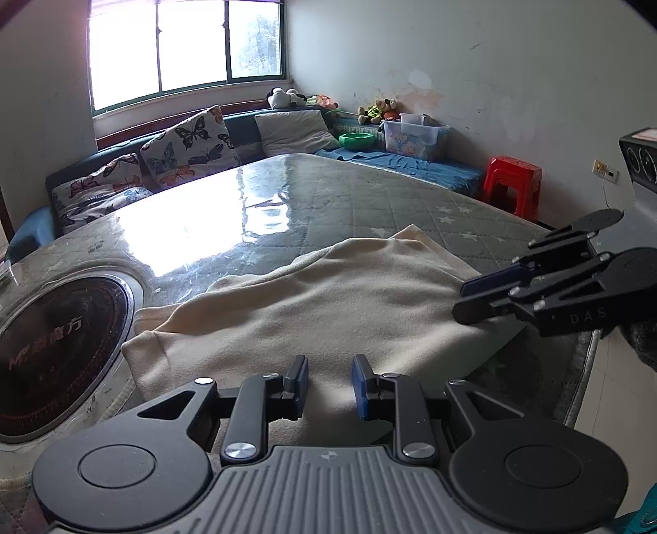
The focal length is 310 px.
**Find the distance between the point at 311,76 and the camera. (in meters)**
2.493 meters

**What's the camera's distance to the cream garment located at 329,312? (in meters)**
0.191 meters

**The quilted table located at 411,206 and the cream garment located at 329,312: distance? (in meters)**
0.280 meters

**Could you tell me how far apart the point at 251,330 and the point at 311,76 really are? (in meters)**
3.150 meters

**How far back from the lens is the point at 557,133? (in meters)**
1.299 meters

